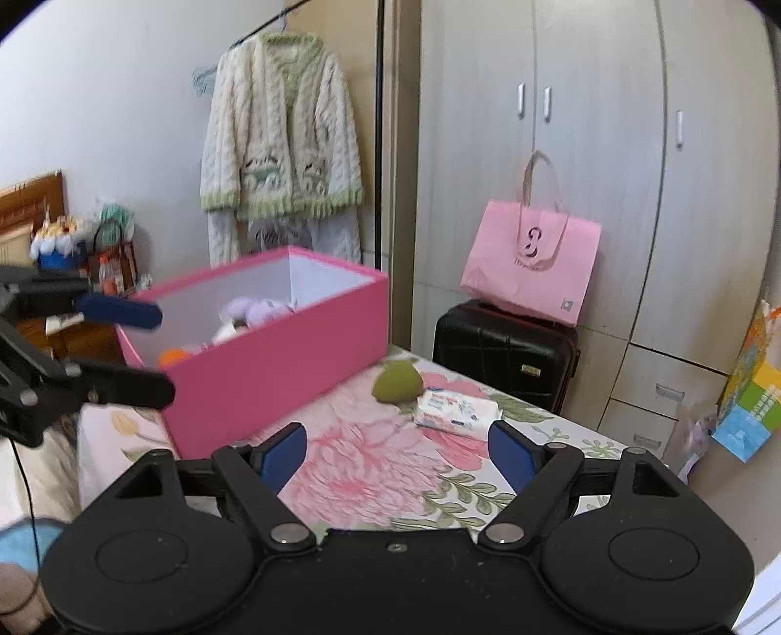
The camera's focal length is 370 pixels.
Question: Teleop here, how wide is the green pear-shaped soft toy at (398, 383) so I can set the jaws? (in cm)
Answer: Approx. 5.2 cm

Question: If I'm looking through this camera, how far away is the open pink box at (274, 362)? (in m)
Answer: Approx. 0.326 m

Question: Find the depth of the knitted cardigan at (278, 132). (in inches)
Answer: Approx. 37.2 in

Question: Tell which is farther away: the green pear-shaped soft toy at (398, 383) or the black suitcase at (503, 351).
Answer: The black suitcase

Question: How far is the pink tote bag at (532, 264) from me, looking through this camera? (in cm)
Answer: Approx. 82.5 cm

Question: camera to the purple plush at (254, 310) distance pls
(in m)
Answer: Approx. 0.388 m

